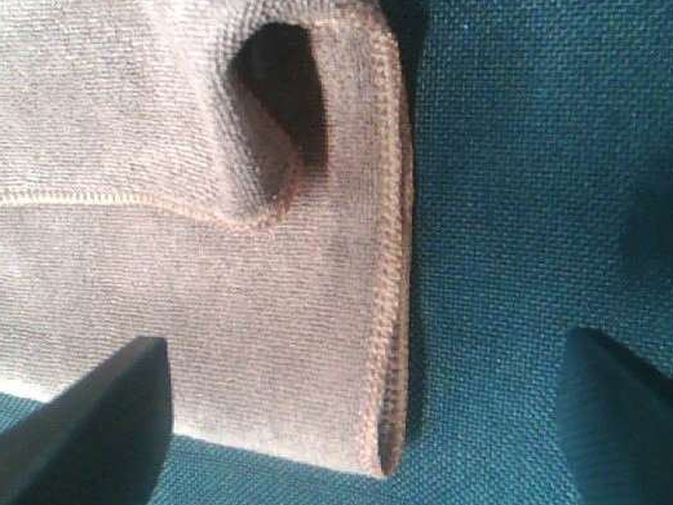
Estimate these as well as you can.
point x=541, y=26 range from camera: 13.1 centimeters
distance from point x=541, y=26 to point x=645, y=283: 5.9 centimeters
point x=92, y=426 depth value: 9.1 centimeters
